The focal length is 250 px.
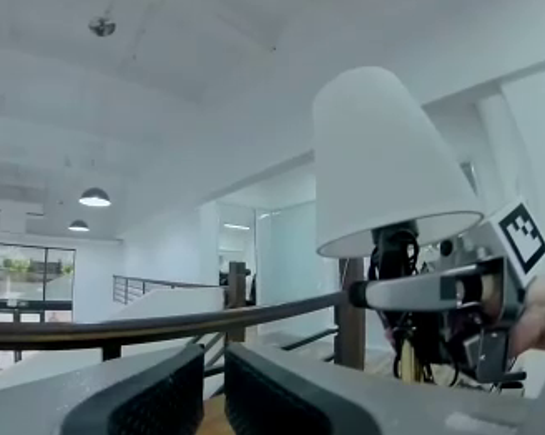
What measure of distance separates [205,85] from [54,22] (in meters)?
2.097

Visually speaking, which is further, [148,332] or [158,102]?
[158,102]

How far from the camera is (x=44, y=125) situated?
9.833 feet

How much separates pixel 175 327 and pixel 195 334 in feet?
0.315

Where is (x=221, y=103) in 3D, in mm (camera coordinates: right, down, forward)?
(-641, -1545, 3163)

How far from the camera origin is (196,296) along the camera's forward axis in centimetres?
243.3

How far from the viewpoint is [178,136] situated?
396.9cm

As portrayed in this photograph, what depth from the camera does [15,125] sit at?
273.2cm

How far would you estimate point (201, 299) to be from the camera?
2.468m

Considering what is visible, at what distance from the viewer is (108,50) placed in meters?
2.278

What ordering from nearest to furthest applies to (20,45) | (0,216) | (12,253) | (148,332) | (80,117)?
(148,332)
(20,45)
(80,117)
(0,216)
(12,253)

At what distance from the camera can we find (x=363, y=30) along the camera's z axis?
6.055 ft

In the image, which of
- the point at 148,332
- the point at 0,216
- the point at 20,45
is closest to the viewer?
the point at 148,332

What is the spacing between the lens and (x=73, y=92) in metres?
2.657

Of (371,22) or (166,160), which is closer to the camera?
(371,22)

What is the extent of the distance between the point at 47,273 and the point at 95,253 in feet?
5.731

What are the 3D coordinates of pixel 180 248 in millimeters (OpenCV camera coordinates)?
(-1629, 552, 4221)

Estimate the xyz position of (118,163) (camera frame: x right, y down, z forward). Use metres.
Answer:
(-3.233, -1.195, 4.636)

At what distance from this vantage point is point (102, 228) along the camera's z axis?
5.663 m

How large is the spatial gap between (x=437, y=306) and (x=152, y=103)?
13.558ft

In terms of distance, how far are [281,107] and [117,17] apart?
203.0 cm

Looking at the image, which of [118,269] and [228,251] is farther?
[118,269]

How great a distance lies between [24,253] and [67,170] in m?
3.121
